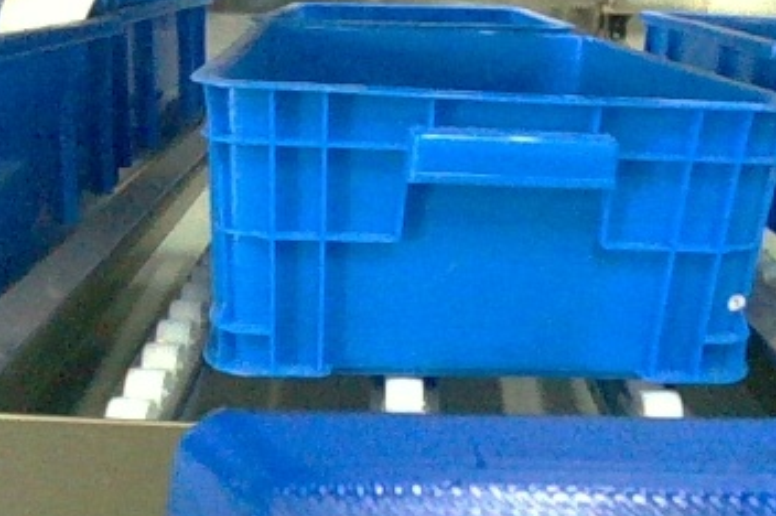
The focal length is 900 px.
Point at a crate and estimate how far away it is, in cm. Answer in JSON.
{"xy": [490, 206], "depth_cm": 45.9}
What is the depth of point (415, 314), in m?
0.484
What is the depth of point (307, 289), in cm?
47.2
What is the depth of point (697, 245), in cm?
47.1
